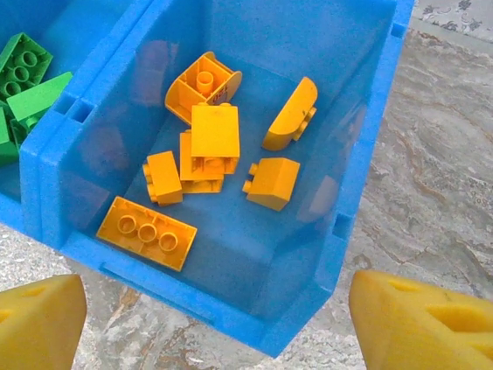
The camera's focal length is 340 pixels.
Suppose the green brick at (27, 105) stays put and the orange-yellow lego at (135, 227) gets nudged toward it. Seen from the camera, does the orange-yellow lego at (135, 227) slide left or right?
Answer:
Left.
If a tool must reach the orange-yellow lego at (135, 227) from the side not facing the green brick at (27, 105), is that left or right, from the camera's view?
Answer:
Right.
